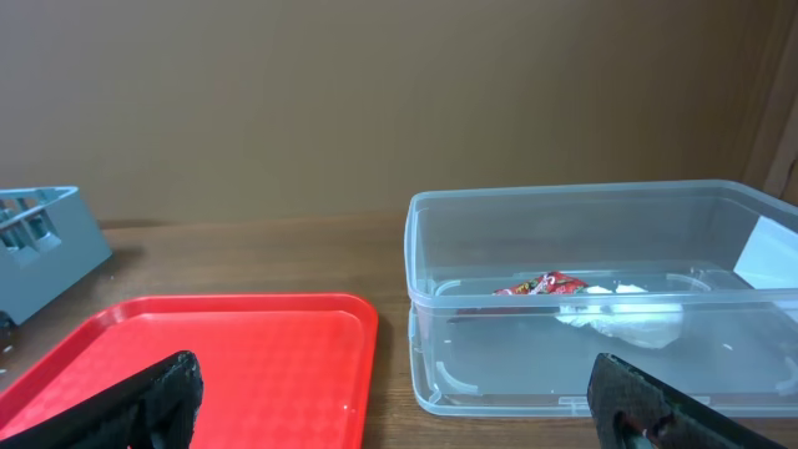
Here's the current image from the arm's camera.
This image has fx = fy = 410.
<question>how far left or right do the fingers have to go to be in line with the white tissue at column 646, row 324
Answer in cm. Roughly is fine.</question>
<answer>right 20</answer>
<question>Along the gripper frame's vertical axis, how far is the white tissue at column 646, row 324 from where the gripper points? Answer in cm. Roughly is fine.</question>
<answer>down 14</answer>
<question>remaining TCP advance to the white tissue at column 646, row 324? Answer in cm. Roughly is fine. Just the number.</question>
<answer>19</answer>
